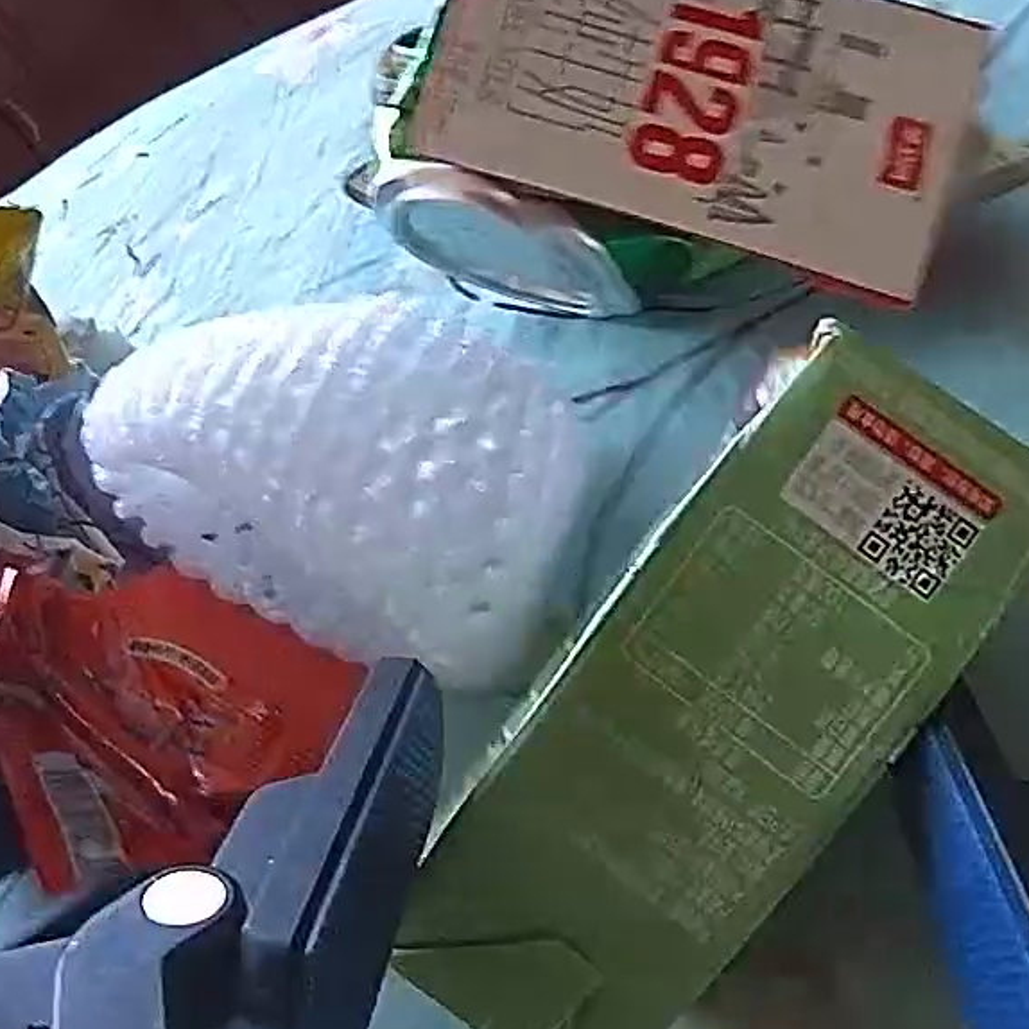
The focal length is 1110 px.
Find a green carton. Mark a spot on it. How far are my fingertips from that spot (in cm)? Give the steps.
Where the fingertips would meet: at (667, 704), depth ≈ 12.9 cm
Green carton: at (798, 613), depth ≈ 11.0 cm
Forward = object depth - fingertip depth = 11.0 - 12.9 = -1.9 cm
Right of the fingertips ≈ 1.3 cm
Down from the fingertips ≈ -1.5 cm
Distance = sqrt(forward^2 + right^2 + down^2) = sqrt((-1.9)^2 + 1.3^2 + (-1.5)^2) = 2.7 cm
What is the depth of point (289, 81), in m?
0.373
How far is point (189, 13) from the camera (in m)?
1.378
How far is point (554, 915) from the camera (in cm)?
10.7
